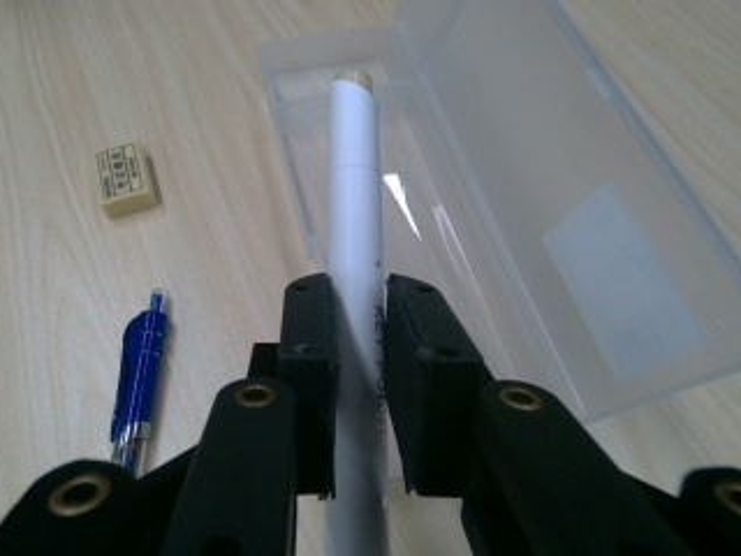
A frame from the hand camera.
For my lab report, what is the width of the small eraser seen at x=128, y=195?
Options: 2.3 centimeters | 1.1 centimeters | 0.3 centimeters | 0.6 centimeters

2.3 centimeters

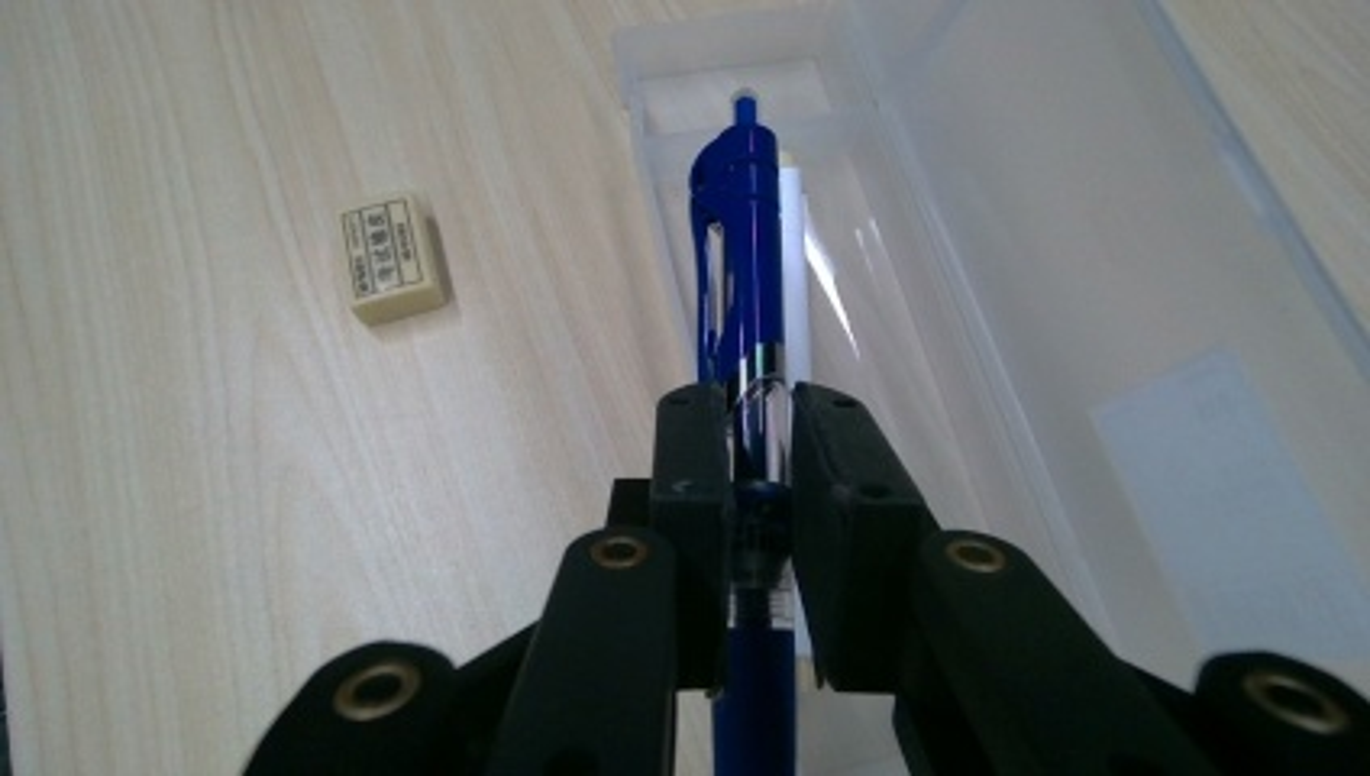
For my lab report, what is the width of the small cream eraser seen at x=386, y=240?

2.3 centimeters.

